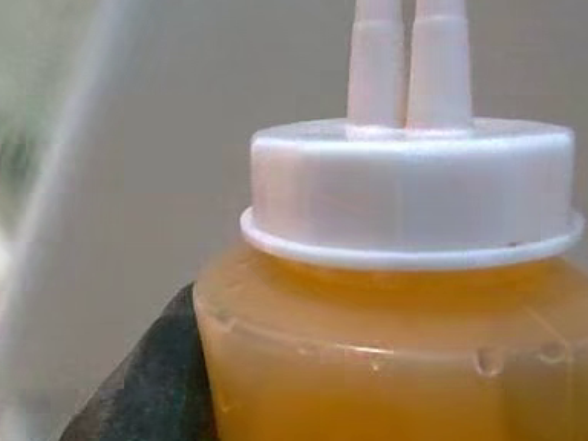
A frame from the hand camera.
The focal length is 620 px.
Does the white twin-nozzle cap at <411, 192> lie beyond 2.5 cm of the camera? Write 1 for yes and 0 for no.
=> 1
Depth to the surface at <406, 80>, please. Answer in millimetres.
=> Around 65 mm.
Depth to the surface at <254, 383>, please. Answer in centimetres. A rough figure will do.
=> Roughly 6 cm from the viewpoint.
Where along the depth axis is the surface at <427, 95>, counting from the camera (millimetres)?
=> I'd say 62 mm.
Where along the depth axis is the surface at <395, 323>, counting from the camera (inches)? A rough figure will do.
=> That's 2 in.
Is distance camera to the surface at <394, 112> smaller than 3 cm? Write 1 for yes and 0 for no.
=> 0
